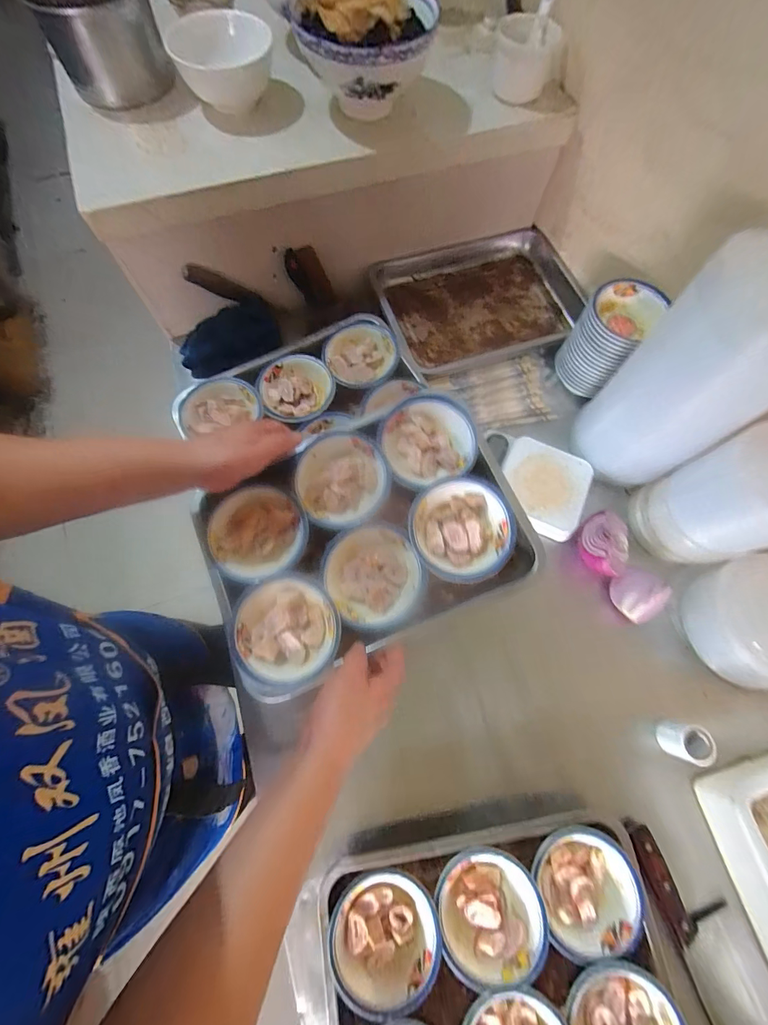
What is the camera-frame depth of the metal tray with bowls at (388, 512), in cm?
48.3
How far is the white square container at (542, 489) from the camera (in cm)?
65.2
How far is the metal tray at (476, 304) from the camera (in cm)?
78.0
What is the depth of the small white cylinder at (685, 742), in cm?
52.9
